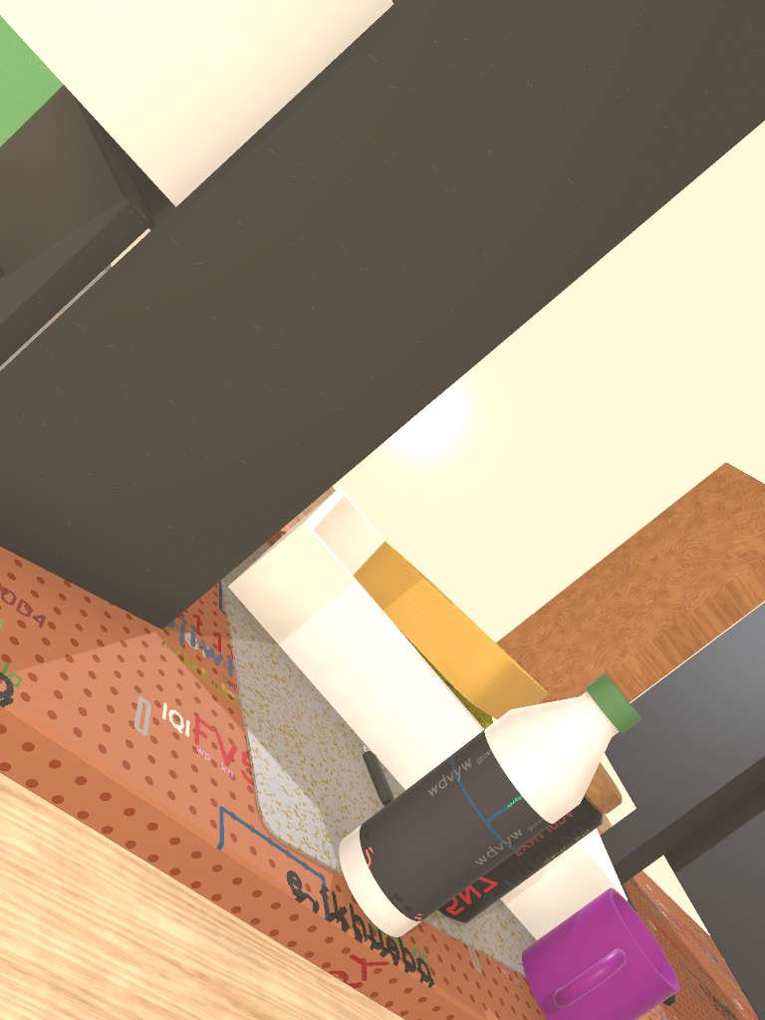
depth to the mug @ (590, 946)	50.0 cm
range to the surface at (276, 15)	28.2 cm
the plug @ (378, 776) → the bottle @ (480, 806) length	15.2 cm
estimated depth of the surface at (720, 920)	71.1 cm
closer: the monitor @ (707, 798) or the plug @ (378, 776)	The plug
